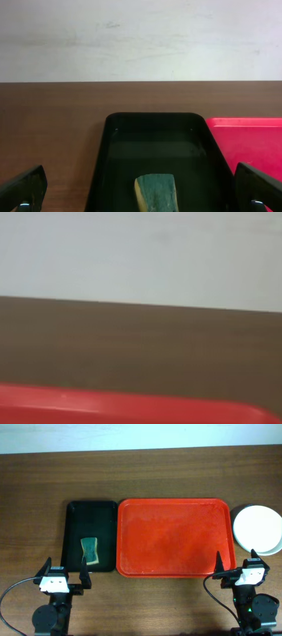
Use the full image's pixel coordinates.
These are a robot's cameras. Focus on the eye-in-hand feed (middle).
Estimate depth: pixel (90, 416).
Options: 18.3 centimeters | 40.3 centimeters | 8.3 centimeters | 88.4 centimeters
40.3 centimeters
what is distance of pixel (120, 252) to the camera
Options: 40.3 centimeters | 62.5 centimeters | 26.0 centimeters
62.5 centimeters
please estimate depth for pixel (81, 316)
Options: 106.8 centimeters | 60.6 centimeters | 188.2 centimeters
60.6 centimeters
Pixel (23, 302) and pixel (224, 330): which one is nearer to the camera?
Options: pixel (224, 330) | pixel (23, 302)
pixel (224, 330)
